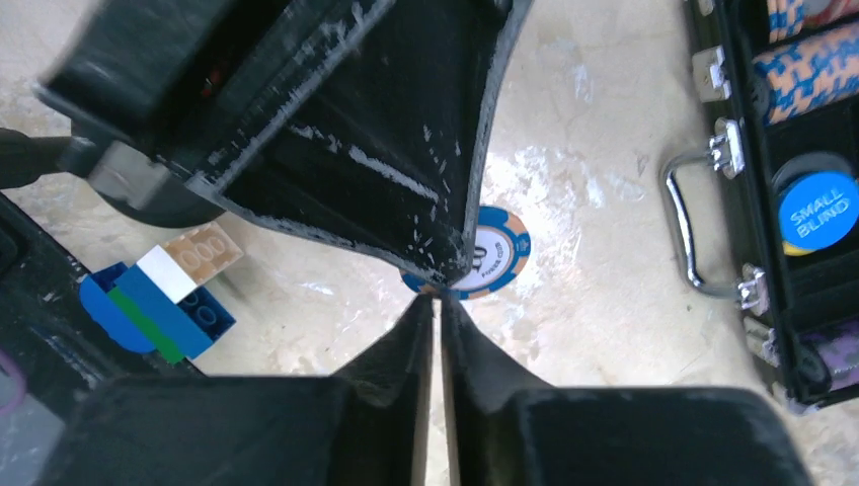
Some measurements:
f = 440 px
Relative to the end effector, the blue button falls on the right.
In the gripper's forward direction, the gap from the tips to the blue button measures 12 cm.
